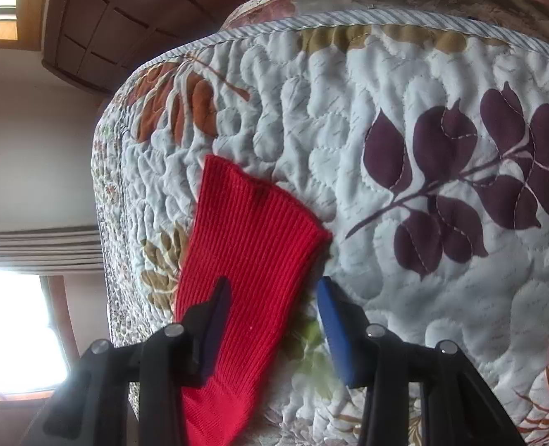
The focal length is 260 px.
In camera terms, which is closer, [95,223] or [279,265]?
[279,265]

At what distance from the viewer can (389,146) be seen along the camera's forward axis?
8.1cm

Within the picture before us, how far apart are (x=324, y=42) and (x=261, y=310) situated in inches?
5.30

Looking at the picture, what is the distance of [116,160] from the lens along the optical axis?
0.656 feet

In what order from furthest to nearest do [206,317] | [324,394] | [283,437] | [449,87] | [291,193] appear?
[283,437] → [324,394] → [291,193] → [206,317] → [449,87]

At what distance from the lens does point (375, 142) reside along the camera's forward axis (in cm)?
8.4

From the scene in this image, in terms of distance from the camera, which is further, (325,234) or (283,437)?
(283,437)

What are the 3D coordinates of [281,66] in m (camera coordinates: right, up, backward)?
(0.003, 0.071, -0.099)

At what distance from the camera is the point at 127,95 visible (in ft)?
0.582

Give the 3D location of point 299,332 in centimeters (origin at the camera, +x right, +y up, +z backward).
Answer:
(1.4, -6.1, -13.1)

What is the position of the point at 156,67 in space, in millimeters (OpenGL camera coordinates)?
(-93, 122, -154)

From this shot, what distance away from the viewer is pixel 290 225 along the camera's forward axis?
0.368ft

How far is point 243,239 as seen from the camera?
5.09 inches

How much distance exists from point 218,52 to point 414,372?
172 mm

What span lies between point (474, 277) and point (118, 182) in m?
0.268

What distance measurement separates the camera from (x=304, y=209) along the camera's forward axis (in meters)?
0.108

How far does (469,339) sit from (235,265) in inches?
4.80

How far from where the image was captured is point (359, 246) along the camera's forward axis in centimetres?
9.6

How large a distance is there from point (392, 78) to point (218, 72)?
0.094m

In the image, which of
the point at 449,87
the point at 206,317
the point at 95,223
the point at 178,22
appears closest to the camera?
the point at 449,87

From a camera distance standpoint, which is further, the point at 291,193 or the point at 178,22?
the point at 178,22

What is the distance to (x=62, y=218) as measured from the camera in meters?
1.239

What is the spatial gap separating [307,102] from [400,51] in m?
0.044
